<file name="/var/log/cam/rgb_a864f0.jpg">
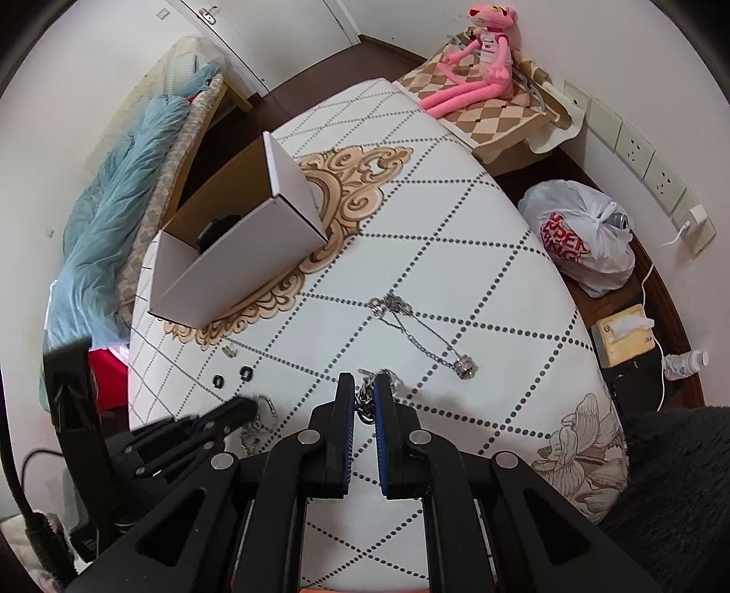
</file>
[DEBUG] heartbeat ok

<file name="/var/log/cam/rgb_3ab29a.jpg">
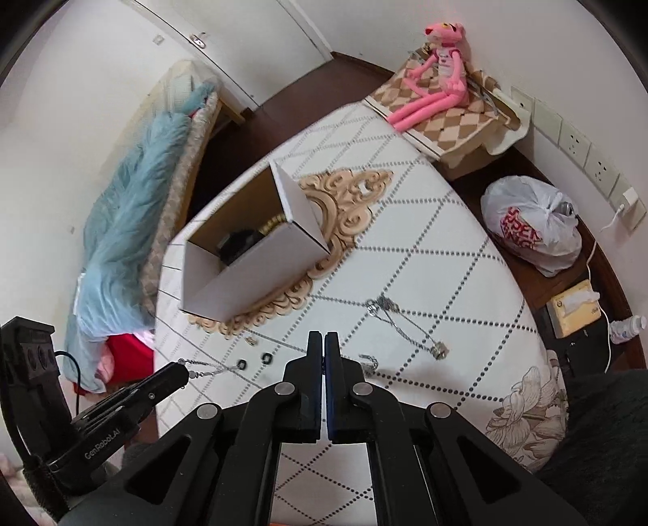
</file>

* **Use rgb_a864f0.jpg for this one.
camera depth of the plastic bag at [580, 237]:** 370 mm
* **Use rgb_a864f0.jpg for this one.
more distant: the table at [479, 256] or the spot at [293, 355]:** the spot at [293, 355]
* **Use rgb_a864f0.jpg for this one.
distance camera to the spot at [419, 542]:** 131 mm
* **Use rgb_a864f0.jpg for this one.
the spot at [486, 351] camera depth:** 157 mm
